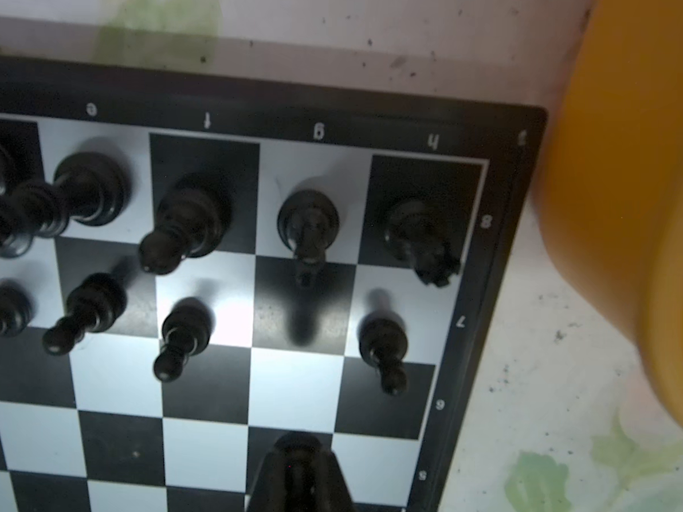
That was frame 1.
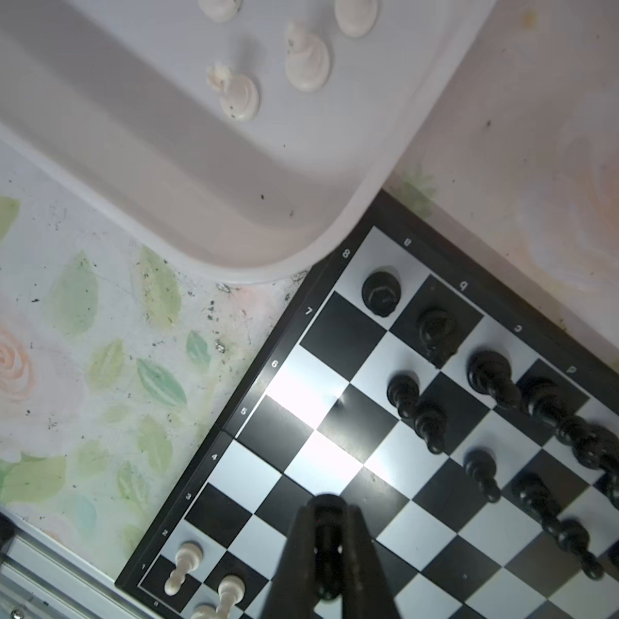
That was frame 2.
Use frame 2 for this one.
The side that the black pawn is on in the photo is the right.
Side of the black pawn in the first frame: left.
